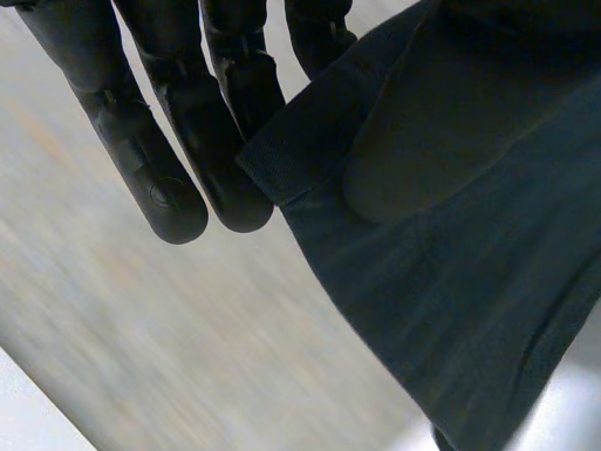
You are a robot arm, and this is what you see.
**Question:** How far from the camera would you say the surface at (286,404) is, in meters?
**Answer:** 0.576

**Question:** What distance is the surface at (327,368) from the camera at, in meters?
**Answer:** 0.576

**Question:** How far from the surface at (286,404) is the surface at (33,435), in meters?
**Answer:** 0.306

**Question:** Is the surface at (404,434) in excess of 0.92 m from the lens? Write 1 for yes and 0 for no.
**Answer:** 0

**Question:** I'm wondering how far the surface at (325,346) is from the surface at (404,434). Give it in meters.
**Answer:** 0.150

